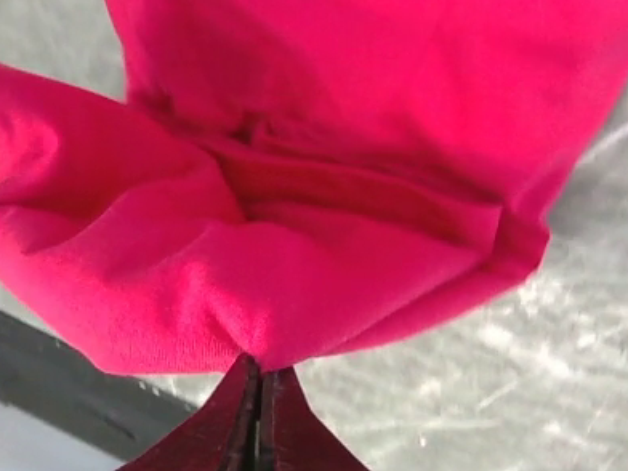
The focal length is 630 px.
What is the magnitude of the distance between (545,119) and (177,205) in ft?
0.431

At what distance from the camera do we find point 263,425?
9.8cm

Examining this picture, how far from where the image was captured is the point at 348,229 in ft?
0.770

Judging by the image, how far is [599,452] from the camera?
12.94 inches

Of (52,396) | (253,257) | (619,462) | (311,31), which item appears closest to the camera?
(253,257)

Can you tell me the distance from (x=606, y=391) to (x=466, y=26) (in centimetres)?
19.1

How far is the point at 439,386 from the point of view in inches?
13.53

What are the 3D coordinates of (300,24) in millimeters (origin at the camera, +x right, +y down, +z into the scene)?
(-5, -79, 244)

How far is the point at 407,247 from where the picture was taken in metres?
0.229

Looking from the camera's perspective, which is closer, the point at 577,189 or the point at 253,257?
the point at 253,257

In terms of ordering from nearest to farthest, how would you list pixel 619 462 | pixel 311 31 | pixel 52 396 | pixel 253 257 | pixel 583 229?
pixel 253 257 < pixel 311 31 < pixel 583 229 < pixel 619 462 < pixel 52 396

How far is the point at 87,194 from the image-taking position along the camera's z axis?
0.201 meters

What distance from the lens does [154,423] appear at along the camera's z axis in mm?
471

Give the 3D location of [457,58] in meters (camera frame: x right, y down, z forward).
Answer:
(0.050, -0.062, 0.229)

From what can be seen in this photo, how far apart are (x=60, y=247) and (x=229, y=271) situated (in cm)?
4.9

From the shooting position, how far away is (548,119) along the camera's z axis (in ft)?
0.747

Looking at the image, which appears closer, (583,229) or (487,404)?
(583,229)

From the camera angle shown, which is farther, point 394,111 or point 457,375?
point 457,375

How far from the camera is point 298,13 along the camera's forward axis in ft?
0.796

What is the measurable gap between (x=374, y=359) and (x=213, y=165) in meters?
0.159

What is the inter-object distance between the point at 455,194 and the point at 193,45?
0.123m

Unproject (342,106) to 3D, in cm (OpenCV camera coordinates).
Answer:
(1.1, -5.0, 25.3)

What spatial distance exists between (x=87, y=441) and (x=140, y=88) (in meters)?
0.366
